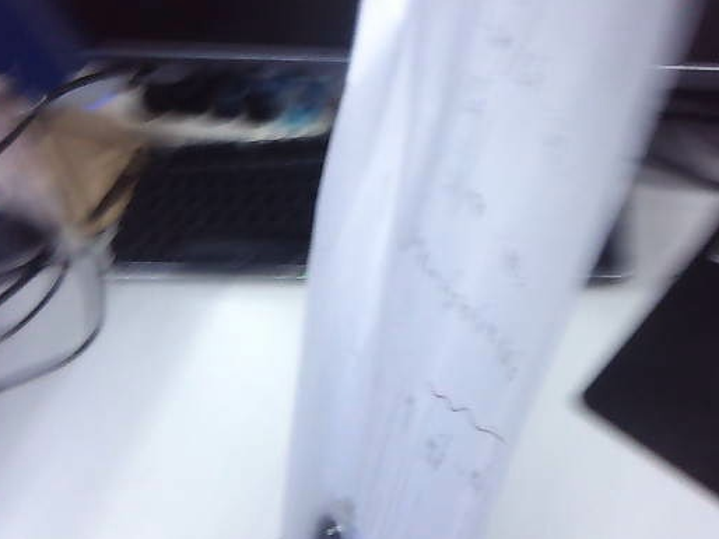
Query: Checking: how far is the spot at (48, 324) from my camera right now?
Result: Roughly 22.6 inches from the viewpoint.
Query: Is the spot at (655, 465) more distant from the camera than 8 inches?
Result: Yep.
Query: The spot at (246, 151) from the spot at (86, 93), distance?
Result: It comes to 5.7 inches.
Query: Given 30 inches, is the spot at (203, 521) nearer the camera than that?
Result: Yep.
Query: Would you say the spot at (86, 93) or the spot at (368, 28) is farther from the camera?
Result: That would be the spot at (86, 93).
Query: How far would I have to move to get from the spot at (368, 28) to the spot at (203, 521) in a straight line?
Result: approx 14.5 inches
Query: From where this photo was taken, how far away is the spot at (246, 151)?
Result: 22.5 inches.
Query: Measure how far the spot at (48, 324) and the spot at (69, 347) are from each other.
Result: They're about 1.6 inches apart.
